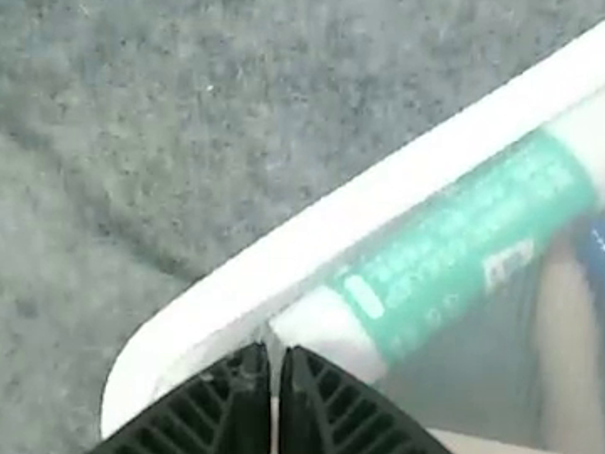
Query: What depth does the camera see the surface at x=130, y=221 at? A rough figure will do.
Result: About 15 cm.
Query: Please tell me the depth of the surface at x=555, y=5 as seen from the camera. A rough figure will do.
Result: About 16 cm.
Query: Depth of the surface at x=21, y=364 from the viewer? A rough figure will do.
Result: About 15 cm.
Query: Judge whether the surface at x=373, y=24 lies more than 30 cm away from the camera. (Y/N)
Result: N.
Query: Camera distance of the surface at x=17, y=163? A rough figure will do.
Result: About 15 cm.
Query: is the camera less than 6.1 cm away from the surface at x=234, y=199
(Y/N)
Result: N.
